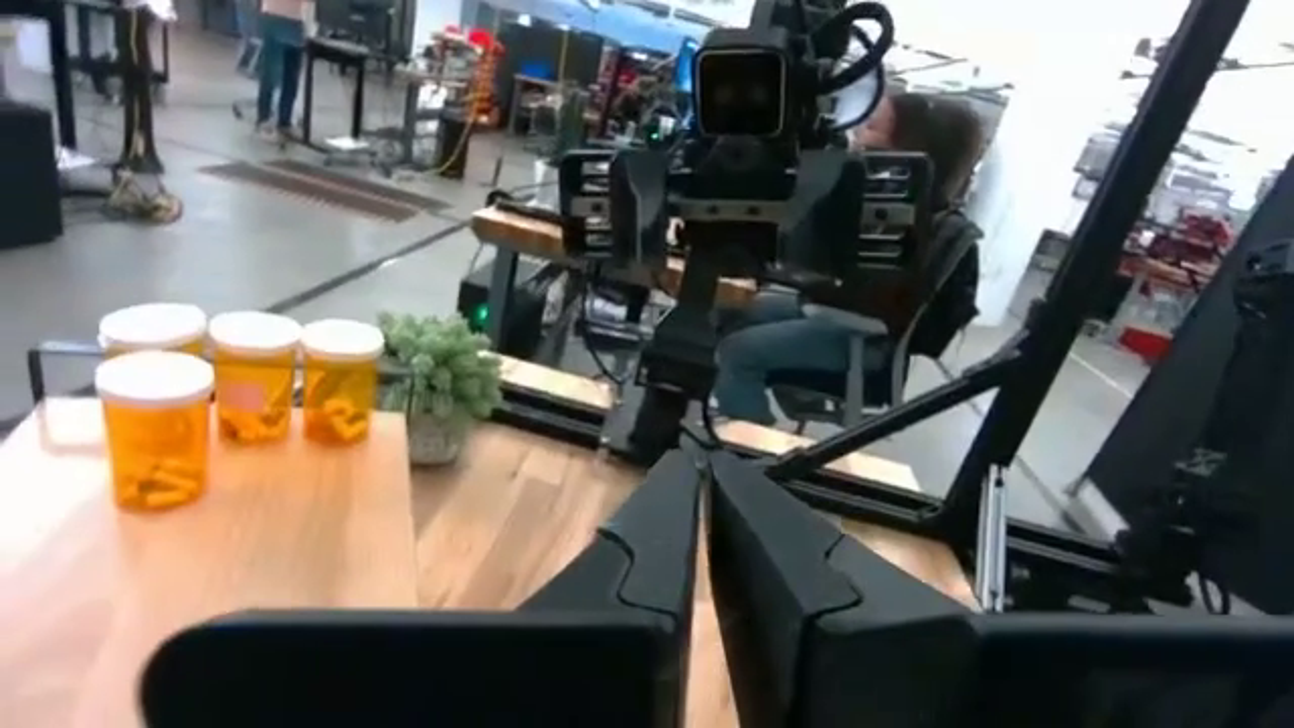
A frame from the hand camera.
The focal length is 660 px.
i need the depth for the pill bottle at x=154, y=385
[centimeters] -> Somewhere near 30.4 centimeters.
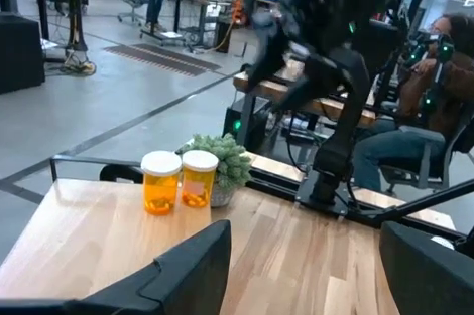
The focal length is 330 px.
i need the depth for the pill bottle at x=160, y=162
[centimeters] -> Somewhere near 39.7 centimeters.
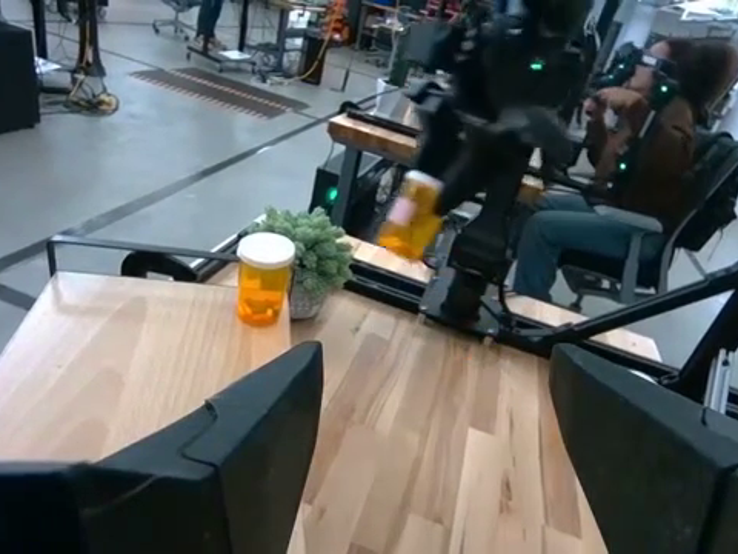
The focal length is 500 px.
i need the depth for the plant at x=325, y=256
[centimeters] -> Somewhere near 64.1 centimeters.
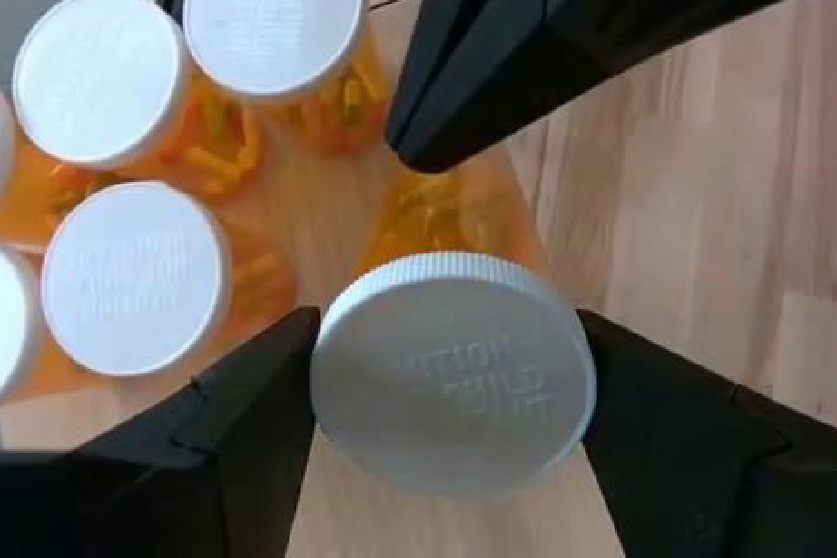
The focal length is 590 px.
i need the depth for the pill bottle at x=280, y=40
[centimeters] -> Somewhere near 12.4 centimeters.
